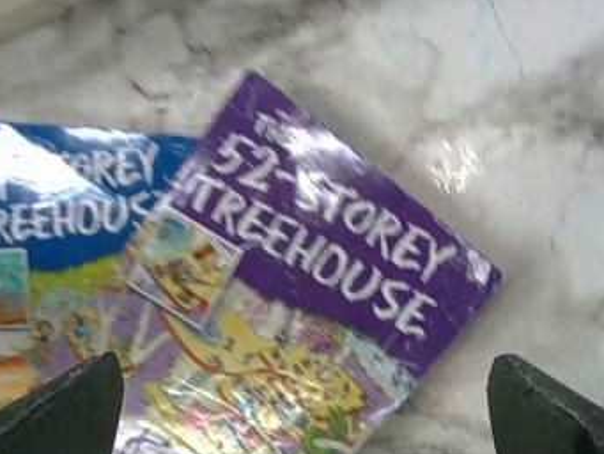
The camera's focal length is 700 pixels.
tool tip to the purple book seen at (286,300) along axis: 9.3 cm
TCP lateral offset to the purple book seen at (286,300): 1.1 cm left
